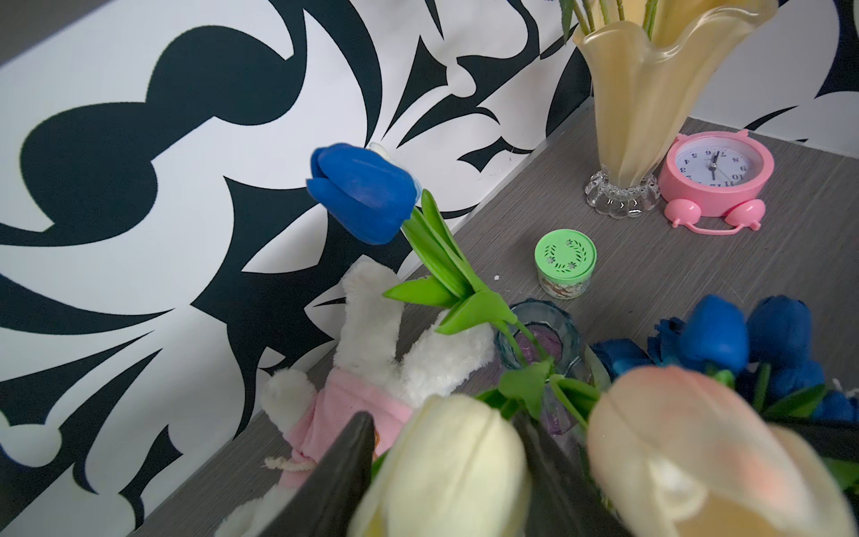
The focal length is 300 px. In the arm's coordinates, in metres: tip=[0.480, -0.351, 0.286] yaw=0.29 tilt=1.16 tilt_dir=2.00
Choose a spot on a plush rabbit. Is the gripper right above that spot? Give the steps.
Plush rabbit: pixel (372, 352)
Going straight down, the gripper lands at: (438, 427)
Offset right in the image ≈ -0.124 m
Offset up in the image ≈ 0.104 m
Image right, in the arm's axes = (cos(yaw), sin(yaw)) = (cos(0.29), sin(0.29)) = (0.958, 0.286)
Image up, in the arm's axes = (-sin(yaw), cos(yaw)) = (-0.286, 0.958)
Move = offset right × image right + offset up × image up = -0.124 × (0.958, 0.286) + 0.104 × (-0.286, 0.958) = (-0.149, 0.064) m
Target = tip + move = (0.480, -0.351) + (-0.149, 0.064) = (0.331, -0.287) m
Length of the move = √((-0.149)² + 0.064²) = 0.162 m
Lined up (within 0.02 m)? 0.162 ≥ 0.02, so no
